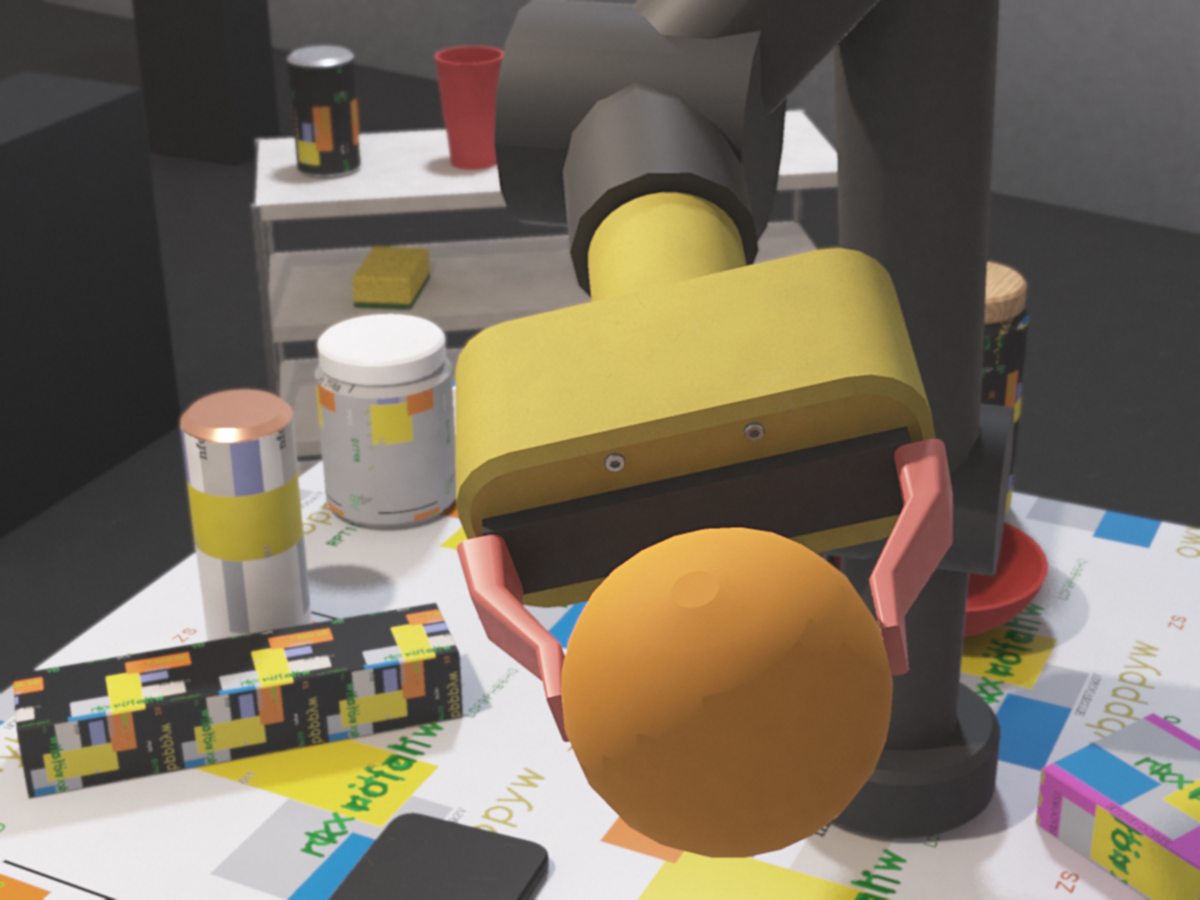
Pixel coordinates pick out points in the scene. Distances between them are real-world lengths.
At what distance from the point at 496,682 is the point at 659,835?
54.1 cm

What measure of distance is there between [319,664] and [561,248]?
1.286 m

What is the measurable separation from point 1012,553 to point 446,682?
312 mm

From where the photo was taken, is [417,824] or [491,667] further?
[491,667]

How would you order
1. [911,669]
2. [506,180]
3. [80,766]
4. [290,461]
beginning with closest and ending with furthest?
[506,180]
[911,669]
[80,766]
[290,461]

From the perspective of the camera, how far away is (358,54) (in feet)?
16.069

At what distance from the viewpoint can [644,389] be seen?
1.513ft

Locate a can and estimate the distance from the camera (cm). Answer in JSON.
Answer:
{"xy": [246, 513], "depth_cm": 90.5}

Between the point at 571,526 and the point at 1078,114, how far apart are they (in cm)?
350.5

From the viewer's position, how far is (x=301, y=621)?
0.948 m

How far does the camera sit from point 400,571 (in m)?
1.036

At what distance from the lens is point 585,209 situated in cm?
53.7

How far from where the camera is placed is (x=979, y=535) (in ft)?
2.486

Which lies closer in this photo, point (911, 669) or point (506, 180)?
point (506, 180)

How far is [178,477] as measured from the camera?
2.820m

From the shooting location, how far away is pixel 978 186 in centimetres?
65.4

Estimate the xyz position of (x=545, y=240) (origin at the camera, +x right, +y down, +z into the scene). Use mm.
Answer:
(-62, -237, 2150)

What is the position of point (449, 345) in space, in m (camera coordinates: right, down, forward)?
(-0.257, -0.179, 3.252)
